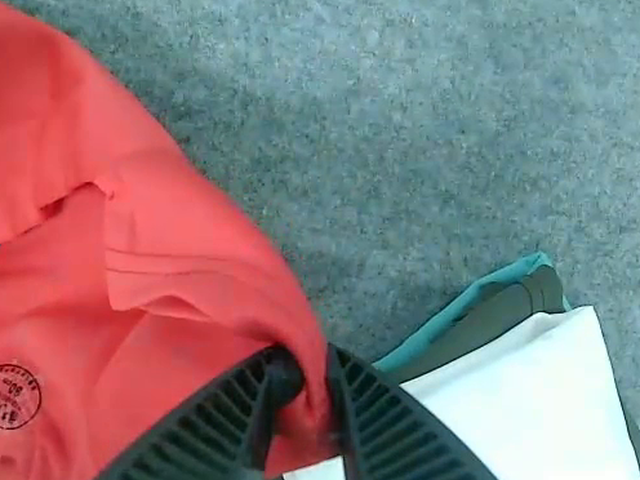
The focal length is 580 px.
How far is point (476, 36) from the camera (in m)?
0.32
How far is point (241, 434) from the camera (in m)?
0.10
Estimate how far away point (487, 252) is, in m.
0.33
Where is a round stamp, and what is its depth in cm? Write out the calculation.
Location: (9, 398)
Edge pixels: (8, 364), (8, 430)
Size in the image = 430 - 364 = 66 px
Actual size ~ 2.3 cm
Depth = focal length * actual size / size in the image = 580 * 2.3 / 66 = 20.2 cm
